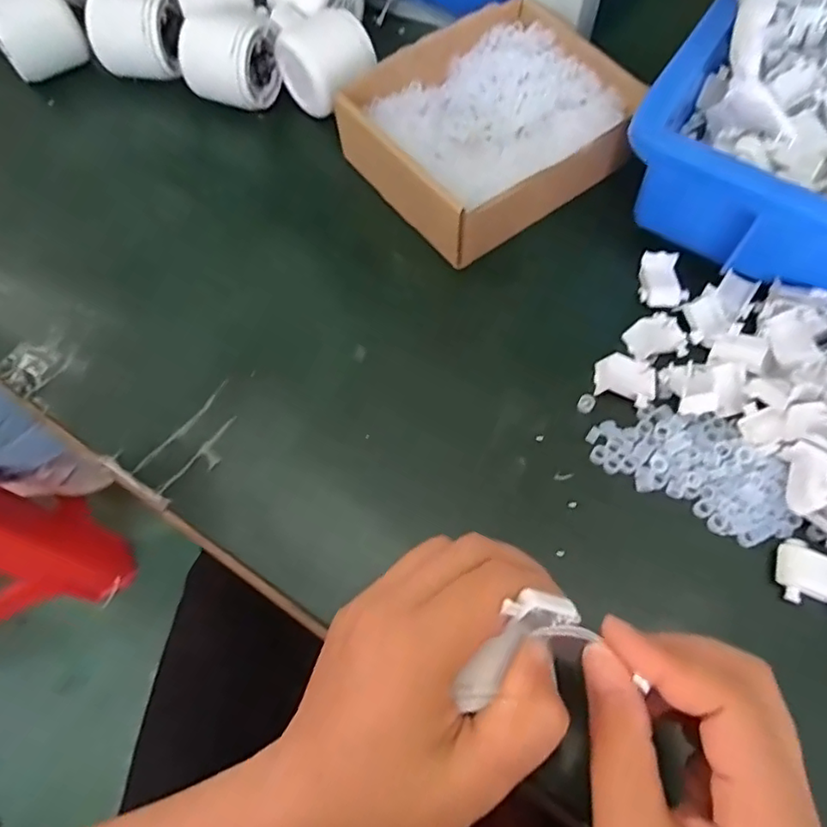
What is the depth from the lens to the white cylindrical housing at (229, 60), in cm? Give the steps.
Opposite edges: (178, 59), (275, 59)
Real size across the line of sight ≈ 6.9 cm
Apparent size = 275 - 178 = 97 px
Focal length ≈ 610 px
Depth = focal length · real size / apparent size = 610 · 6.9 / 97 = 43.4 cm
